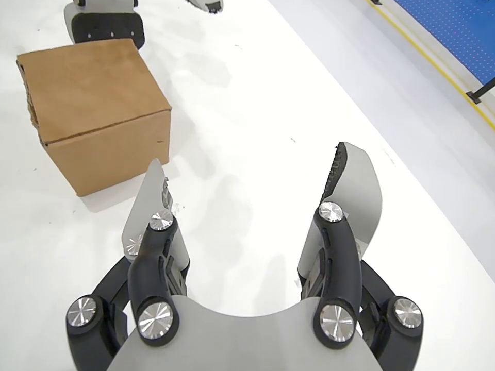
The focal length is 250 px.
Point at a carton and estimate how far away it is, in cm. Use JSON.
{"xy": [97, 105], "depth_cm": 16.3}
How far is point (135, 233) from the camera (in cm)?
8.9
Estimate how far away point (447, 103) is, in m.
1.896
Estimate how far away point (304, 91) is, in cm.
36.5
